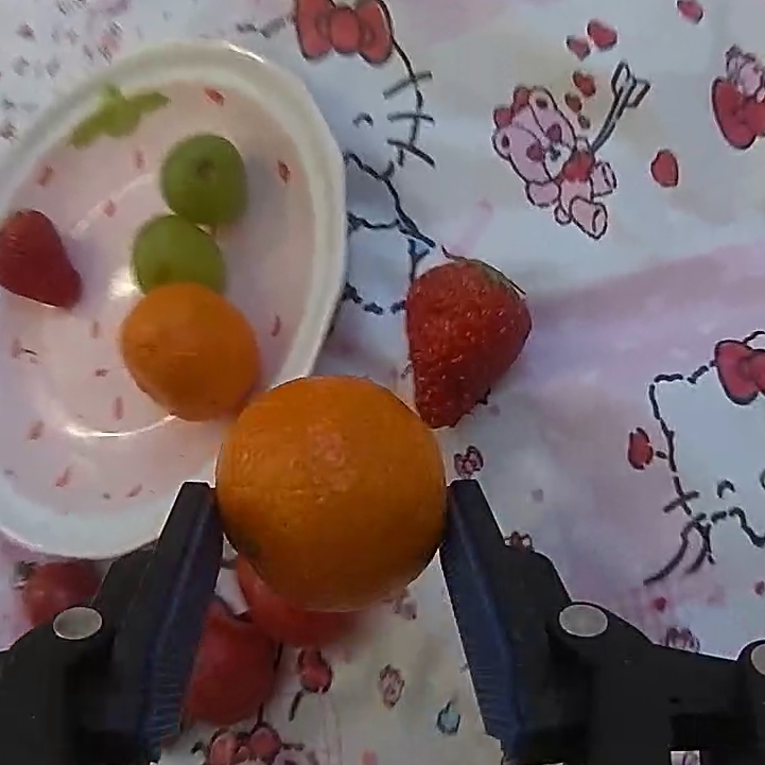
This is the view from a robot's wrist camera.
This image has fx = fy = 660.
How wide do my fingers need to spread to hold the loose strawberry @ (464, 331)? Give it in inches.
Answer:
1.2 inches
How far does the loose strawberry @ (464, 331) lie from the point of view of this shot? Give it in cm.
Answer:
15.2 centimeters
